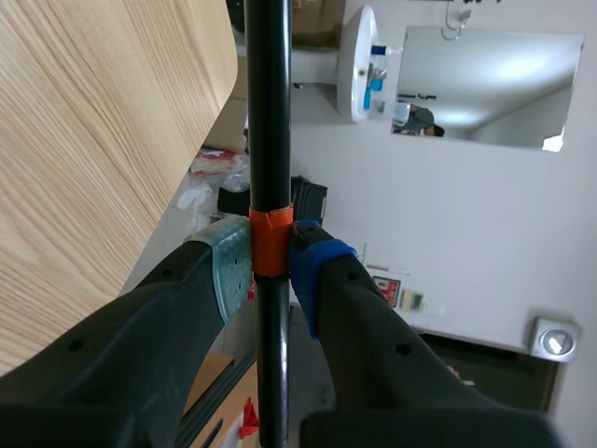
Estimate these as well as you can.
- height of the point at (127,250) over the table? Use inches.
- roughly 0.0 inches
